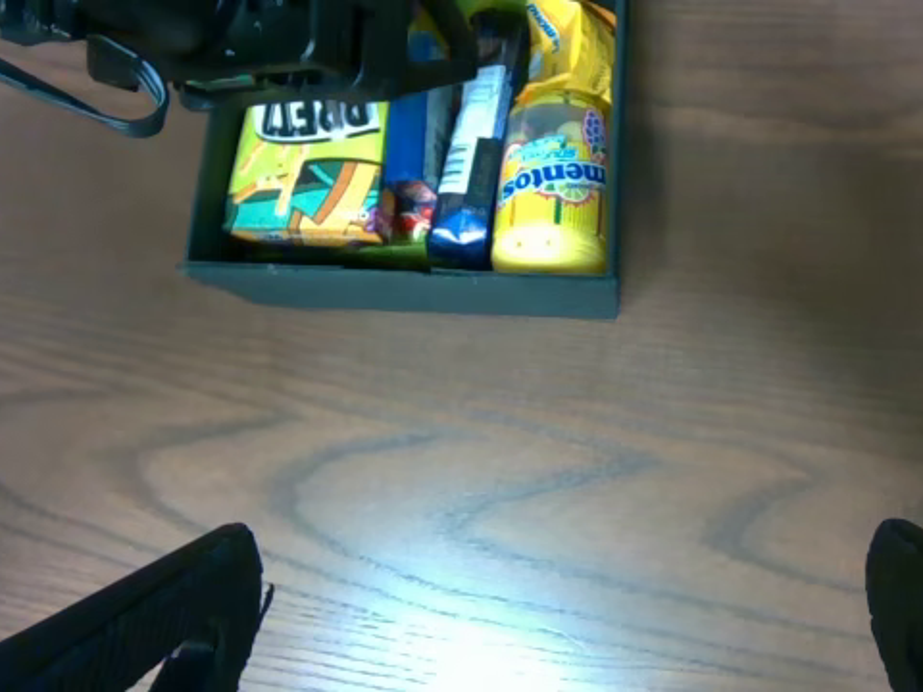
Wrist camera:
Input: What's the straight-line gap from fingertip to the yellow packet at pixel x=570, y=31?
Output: The gap is 30 cm.
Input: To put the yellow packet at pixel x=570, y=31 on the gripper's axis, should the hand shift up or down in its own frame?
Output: Move the gripper up.
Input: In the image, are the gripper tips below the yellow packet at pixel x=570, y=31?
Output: Yes.
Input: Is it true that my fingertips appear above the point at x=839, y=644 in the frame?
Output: Yes.
